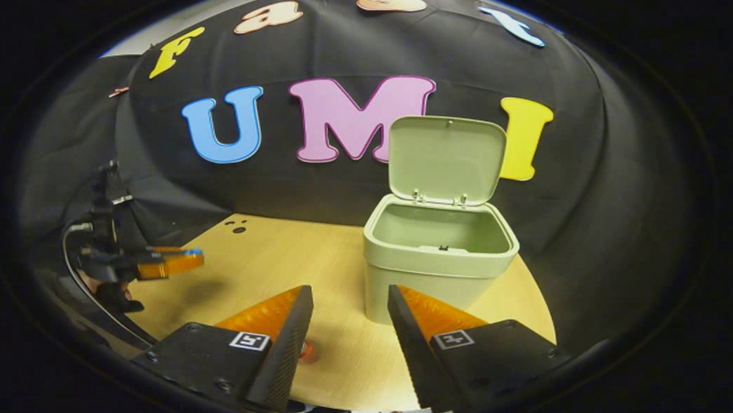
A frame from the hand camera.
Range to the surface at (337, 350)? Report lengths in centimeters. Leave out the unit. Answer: 32.8
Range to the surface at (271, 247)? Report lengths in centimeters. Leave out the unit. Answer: 69.6
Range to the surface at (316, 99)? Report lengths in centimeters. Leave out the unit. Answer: 48.3
